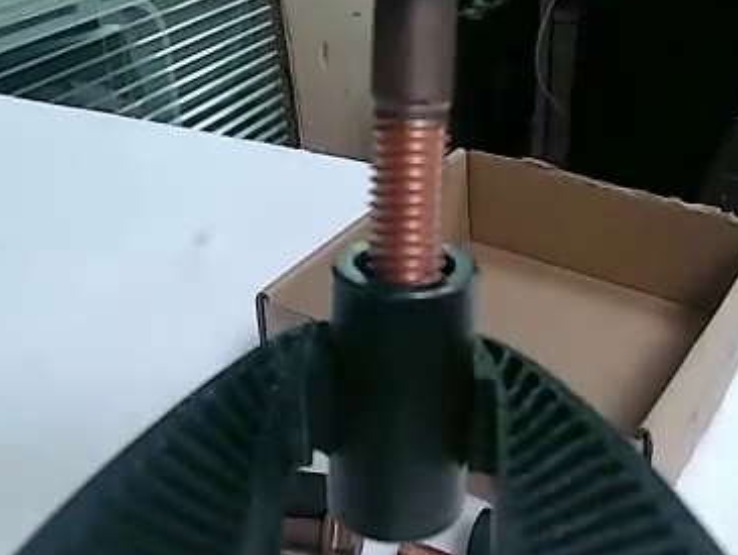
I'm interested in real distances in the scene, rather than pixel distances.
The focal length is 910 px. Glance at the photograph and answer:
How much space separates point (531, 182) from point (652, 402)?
11.7 centimetres

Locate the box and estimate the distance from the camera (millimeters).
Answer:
(712, 263), 385 millimeters

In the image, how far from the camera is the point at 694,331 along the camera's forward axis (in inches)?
15.26

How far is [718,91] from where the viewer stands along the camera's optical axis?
0.81 m

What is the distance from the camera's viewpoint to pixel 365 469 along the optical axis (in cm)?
13.6

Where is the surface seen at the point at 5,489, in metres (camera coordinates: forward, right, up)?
(0.339, -0.129, -0.075)

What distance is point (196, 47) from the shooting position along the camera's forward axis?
3.412 ft

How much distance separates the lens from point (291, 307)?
347 millimetres

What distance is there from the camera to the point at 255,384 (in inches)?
4.79

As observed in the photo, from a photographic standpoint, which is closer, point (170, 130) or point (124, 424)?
point (124, 424)

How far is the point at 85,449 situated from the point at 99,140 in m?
0.30

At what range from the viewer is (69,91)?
0.96 m

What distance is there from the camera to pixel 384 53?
4.89 inches

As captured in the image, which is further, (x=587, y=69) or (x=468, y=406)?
(x=587, y=69)

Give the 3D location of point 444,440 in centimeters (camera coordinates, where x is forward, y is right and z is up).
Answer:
(13.5, 1.1, -2.4)

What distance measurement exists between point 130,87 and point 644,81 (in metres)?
0.55

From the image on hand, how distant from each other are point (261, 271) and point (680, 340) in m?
0.20

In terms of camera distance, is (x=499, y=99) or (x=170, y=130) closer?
(x=170, y=130)

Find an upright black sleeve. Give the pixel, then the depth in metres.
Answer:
(404, 440), 0.133 metres
